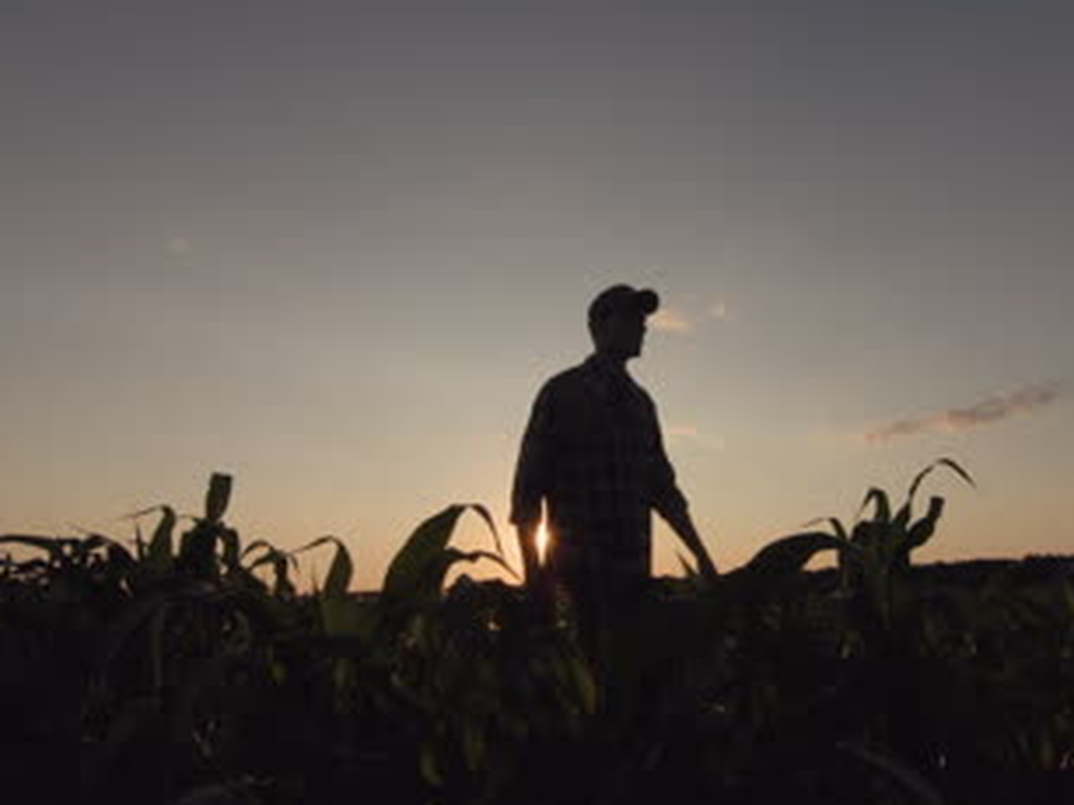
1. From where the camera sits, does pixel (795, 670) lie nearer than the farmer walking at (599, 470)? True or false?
True.
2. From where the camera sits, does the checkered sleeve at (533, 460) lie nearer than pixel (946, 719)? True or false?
False.
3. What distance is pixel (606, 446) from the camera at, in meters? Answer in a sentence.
The depth of pixel (606, 446) is 3.696 m.
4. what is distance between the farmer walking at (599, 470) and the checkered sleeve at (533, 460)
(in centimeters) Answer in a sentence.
In the real scene, the farmer walking at (599, 470) and the checkered sleeve at (533, 460) are separated by 17.5 cm, point to point.
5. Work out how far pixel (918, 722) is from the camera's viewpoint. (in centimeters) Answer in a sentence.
Pixel (918, 722) lies at roughly 143.2 cm from the camera.
